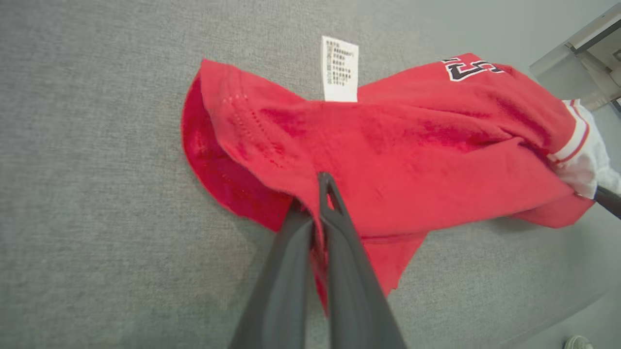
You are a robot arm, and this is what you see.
1. How far back from pixel x=462, y=193 is pixel x=450, y=259 along the optical axis (inches)? No need to be exact. Tell me briefly.
Approximately 1 inch.
2. How far away from the viewer does pixel x=160, y=266 sit (inches)? No need to be exact. Tell me briefly.
Approximately 4 inches.
3. What is the distance between the camera and pixel x=169, y=71 (inches)? No need to be exact. Tell me briefly.
Looks like 6 inches.
4. Let me check the distance from pixel x=147, y=229 to pixel x=462, y=193. I need it in inches. No need to be exact. Answer in a sentence.
That's roughly 7 inches.
5. how far away is pixel x=462, y=291 from the camera in this shot
I need it in inches. No need to be exact. Answer in a sentence.
The depth is 7 inches.
6. how far away is pixel x=147, y=229 from the camera in this shot
I need it in inches. No need to be exact. Tell me briefly.
Estimated at 4 inches.
